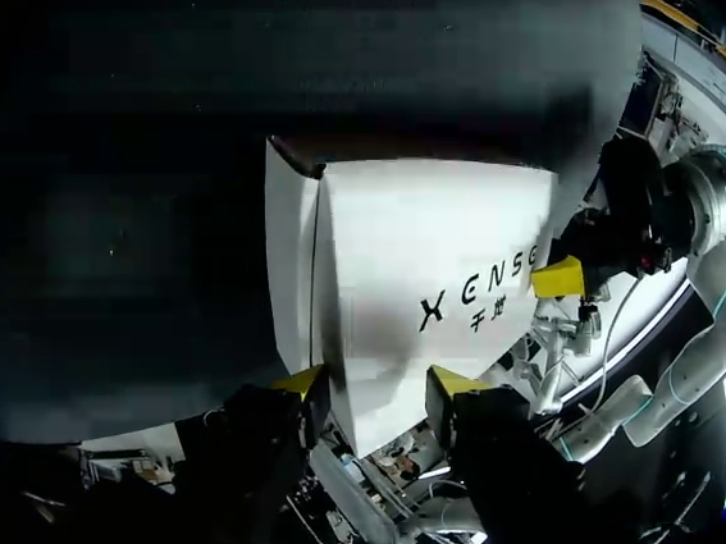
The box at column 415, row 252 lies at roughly 9.3 centimeters from the camera.
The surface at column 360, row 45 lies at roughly 7.7 centimeters from the camera.
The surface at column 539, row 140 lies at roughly 18.9 centimeters from the camera.
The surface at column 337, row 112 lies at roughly 9.5 centimeters from the camera.
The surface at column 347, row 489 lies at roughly 67.8 centimeters from the camera.
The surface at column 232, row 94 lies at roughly 6.8 centimeters from the camera.
